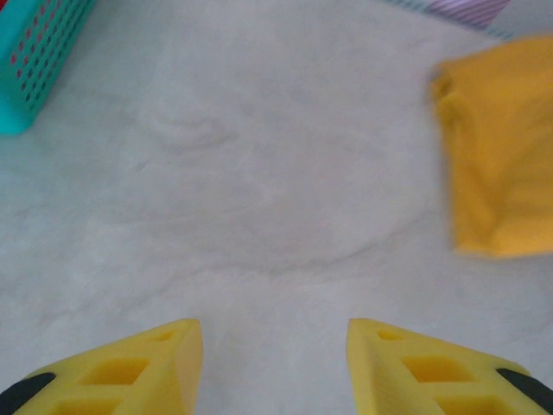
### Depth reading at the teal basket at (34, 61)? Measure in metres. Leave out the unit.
0.237

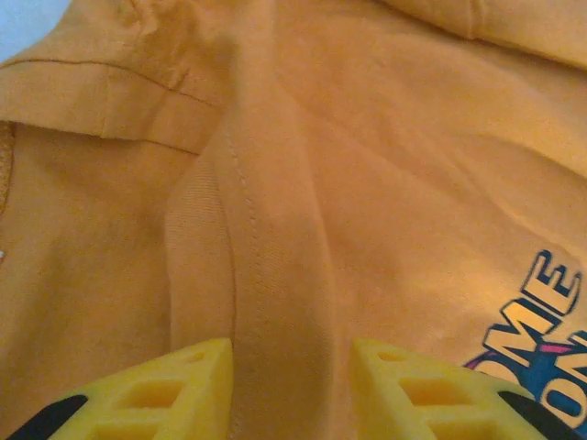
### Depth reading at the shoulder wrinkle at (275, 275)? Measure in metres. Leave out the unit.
0.096

